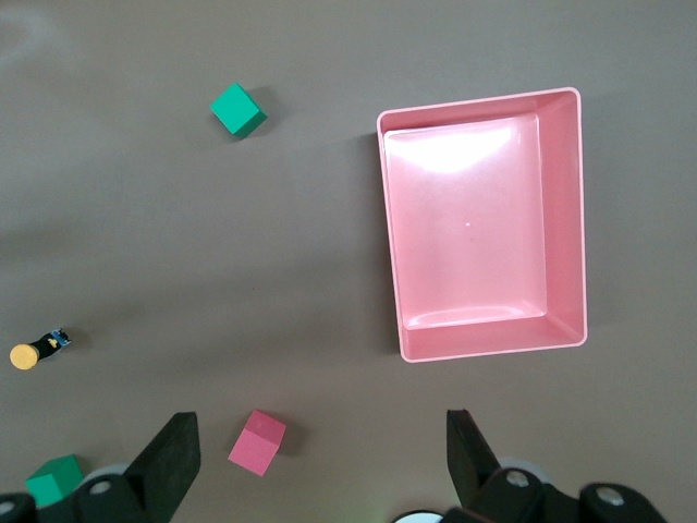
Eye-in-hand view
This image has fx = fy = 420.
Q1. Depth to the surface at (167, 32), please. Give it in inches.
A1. 23.2 inches

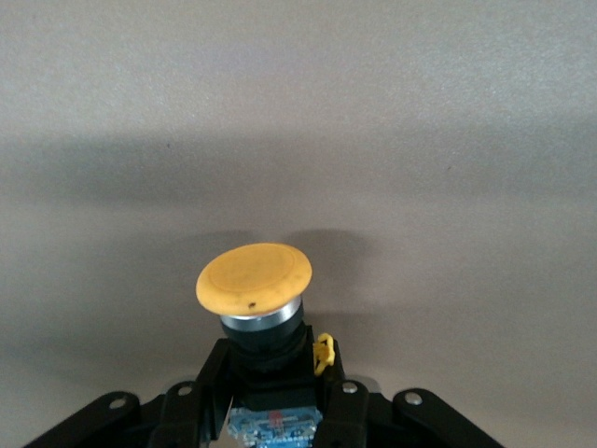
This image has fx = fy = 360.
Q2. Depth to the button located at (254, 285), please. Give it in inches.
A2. 4.6 inches

